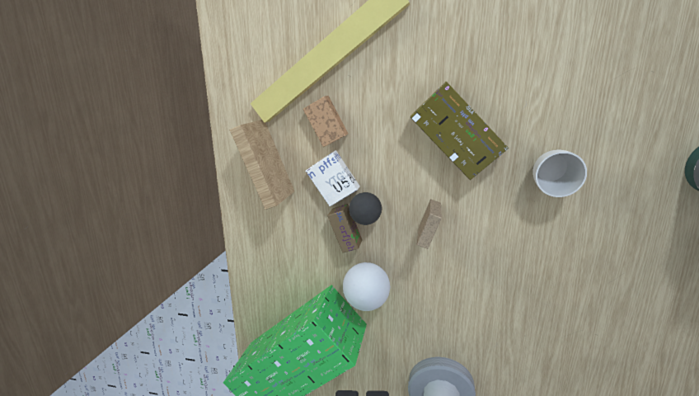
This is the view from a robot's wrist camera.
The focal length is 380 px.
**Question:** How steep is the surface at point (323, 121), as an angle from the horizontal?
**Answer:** ~0°

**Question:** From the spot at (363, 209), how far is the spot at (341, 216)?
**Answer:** ~34 mm

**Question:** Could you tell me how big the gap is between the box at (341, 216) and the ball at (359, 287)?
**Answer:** ~21 mm

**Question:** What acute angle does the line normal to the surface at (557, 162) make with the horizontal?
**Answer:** ~90°

